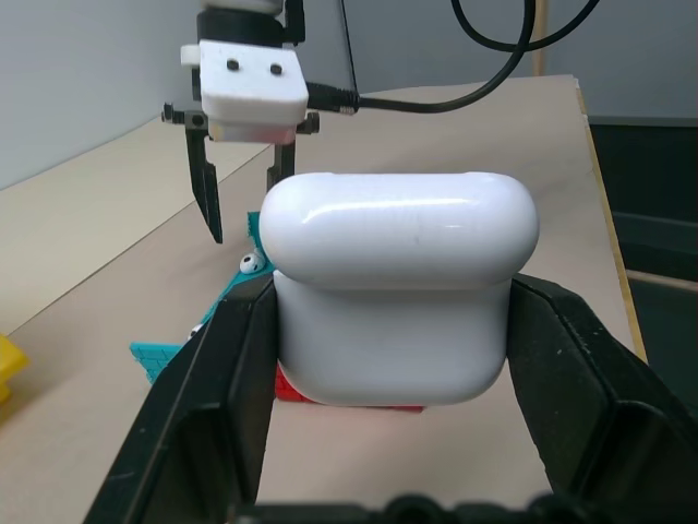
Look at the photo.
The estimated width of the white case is 47 millimeters.
